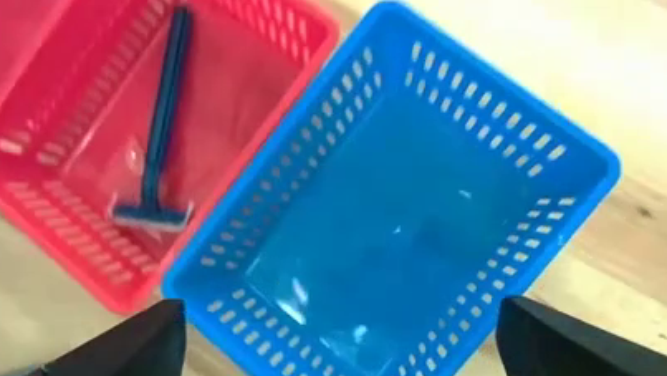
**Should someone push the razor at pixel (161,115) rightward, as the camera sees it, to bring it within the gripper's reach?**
Yes

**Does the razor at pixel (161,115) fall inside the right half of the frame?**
No

